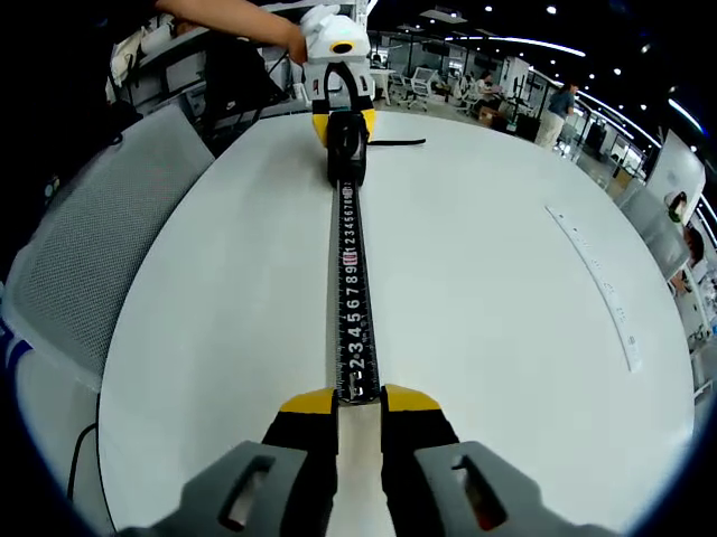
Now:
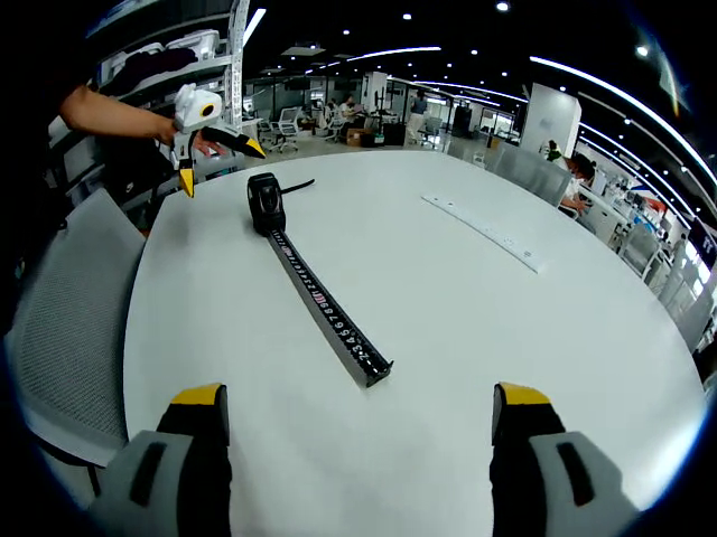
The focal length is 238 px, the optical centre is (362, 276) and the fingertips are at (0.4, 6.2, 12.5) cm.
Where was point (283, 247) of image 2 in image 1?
[346, 201]
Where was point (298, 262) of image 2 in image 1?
[354, 218]
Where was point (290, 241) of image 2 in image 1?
[359, 197]
